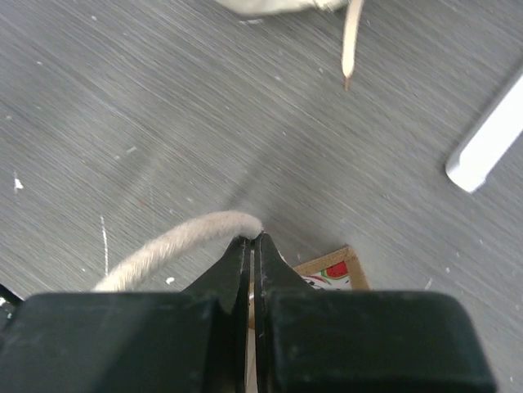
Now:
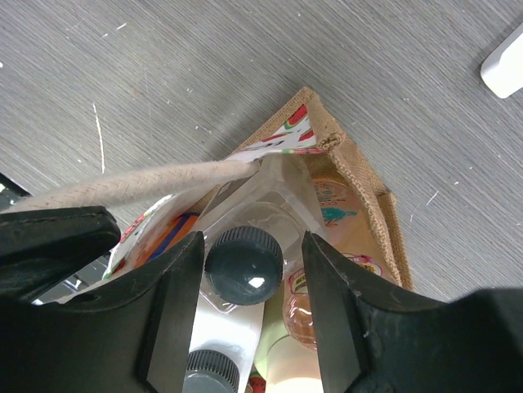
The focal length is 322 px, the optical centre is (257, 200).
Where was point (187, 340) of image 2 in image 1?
moved
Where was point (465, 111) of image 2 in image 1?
[440, 204]
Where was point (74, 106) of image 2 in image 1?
[84, 218]
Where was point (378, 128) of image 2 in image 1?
[365, 223]
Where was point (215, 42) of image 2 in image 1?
[213, 159]
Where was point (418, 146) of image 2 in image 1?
[405, 238]
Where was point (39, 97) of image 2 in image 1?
[52, 213]
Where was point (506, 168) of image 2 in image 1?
[490, 252]
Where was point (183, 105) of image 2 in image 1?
[184, 213]
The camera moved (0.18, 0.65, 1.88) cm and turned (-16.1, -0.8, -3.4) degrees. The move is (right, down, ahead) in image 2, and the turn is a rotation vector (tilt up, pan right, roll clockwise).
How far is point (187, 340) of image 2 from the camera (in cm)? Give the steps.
In image 1: it moved, so can't triangulate
Estimated depth ≈ 11.5 cm
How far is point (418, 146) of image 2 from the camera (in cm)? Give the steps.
In image 1: (405, 238)
Lens distortion: small
Without the rotation = (405, 238) rotated by (16.1, 0.8, 3.4) degrees = (411, 156)
Disparity in y = 156 - 146 = 10 px
Pixels from centre = 156 - 200 = -44 px
Depth = (focal length * move down - pixels from centre * move ahead) / disparity = (322 * 0.65 - (-44) * 1.88) / 10 = (209.3 - (-82.72)) / 10 = 292.02 / 10 = 29.2 cm
